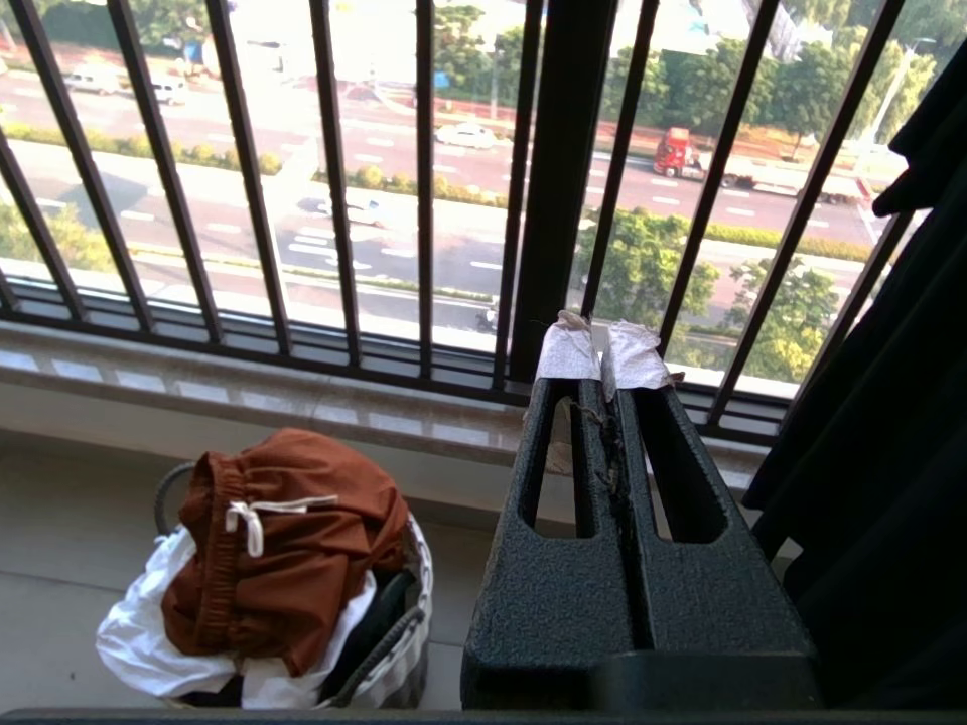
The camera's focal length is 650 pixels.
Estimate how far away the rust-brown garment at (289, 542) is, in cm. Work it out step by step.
Real size ≈ 29.0 cm
Edge pixels: (267, 657), (312, 433)
Apparent size = sqrt((312 - 267)^2 + (657 - 433)^2) = 228 px
Depth = focal length * real size / apparent size = 650 * 29.0 / 228 = 82.7 cm
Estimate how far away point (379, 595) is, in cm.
86.4
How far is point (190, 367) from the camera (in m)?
1.235
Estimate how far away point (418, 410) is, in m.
1.203
